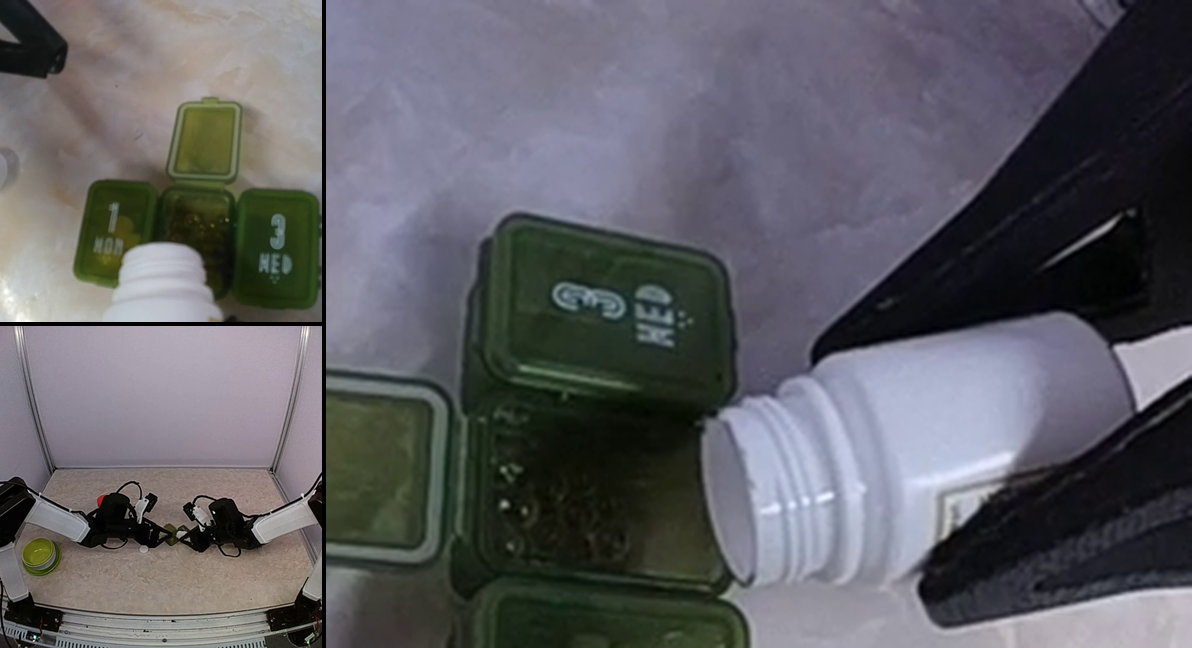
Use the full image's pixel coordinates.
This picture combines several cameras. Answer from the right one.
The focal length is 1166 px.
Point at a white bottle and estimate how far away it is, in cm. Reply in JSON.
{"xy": [837, 488], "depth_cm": 14.4}
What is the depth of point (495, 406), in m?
0.167
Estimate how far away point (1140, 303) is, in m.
0.171
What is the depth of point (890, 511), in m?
0.142
